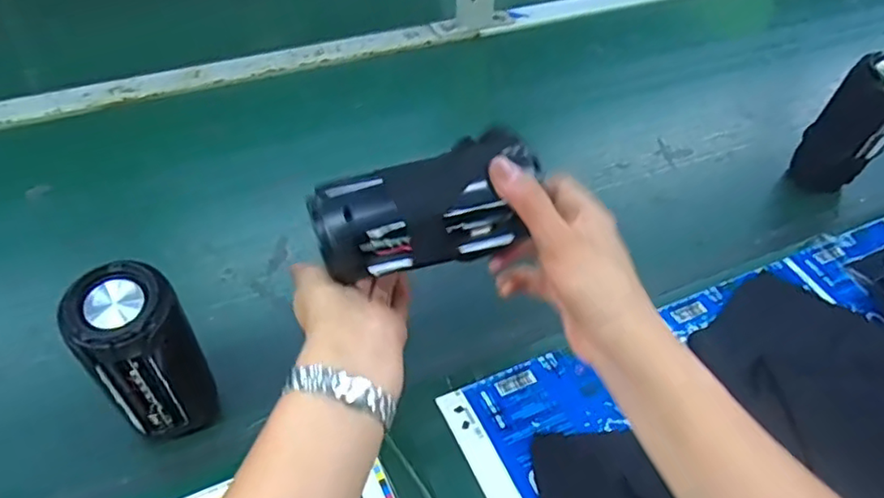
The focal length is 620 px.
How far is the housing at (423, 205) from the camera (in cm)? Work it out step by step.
Endpoints: (319, 245), (541, 170)
Real span: about 14.4 cm
Span in the image = sqrt((541 - 319)^2 + (245 - 170)^2) = 234 px
Depth = focal length * real span / span in the image = 620 * 14.4 / 234 = 38.2 cm
